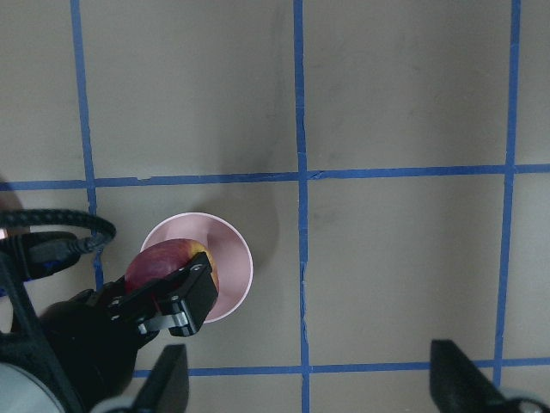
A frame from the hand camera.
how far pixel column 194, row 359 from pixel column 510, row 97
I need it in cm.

47.4 cm

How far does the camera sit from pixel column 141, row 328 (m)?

0.262 m

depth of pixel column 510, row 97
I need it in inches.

17.3 in

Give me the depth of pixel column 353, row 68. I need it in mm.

434 mm

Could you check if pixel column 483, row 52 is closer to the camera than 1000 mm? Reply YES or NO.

YES

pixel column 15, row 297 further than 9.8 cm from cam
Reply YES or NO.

YES

